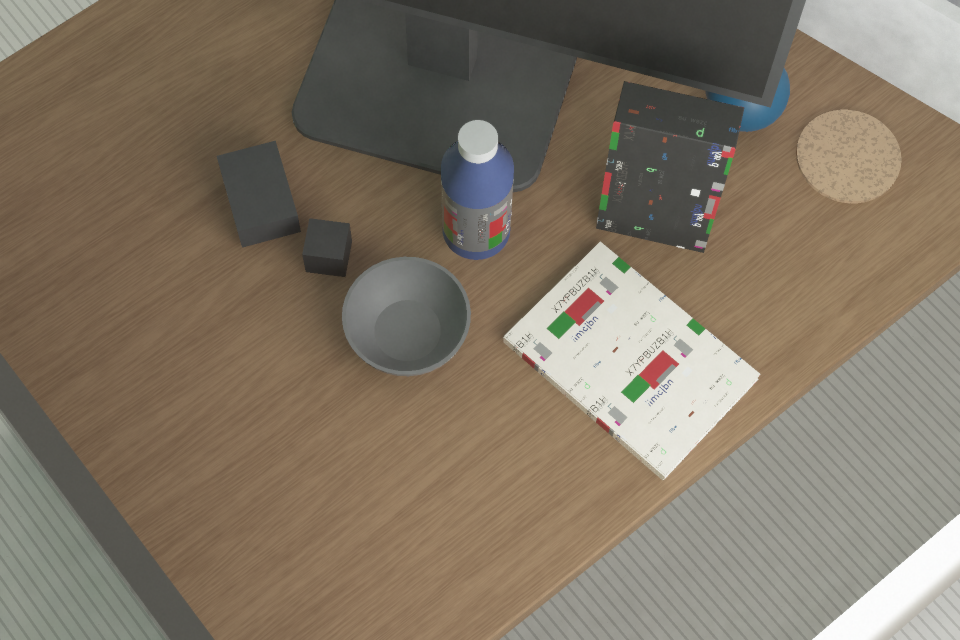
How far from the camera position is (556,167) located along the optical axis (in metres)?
1.418

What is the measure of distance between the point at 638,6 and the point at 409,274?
28.4 cm

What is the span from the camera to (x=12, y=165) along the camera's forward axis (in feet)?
4.638

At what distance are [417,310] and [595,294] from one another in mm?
145

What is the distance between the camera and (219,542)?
128.5 centimetres

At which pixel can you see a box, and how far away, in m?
(667,165), 1.272 m

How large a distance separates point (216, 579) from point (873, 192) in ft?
2.061

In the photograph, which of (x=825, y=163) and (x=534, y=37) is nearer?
(x=534, y=37)

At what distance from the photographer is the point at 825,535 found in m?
1.971

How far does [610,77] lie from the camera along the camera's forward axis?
1454 millimetres

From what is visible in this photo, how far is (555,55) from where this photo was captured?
4.761ft

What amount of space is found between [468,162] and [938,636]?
3.212ft

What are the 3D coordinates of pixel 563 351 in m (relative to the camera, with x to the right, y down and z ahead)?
(0.067, 0.025, 1.338)

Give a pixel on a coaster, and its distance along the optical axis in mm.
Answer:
(848, 156), 1421 mm

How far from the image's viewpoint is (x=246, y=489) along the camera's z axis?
1.302m

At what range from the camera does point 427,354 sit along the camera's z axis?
1.344 metres

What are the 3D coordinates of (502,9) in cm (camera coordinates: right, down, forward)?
(1.8, -24.3, 130.8)

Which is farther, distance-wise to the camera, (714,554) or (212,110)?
(714,554)

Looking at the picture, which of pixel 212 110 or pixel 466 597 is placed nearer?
pixel 466 597
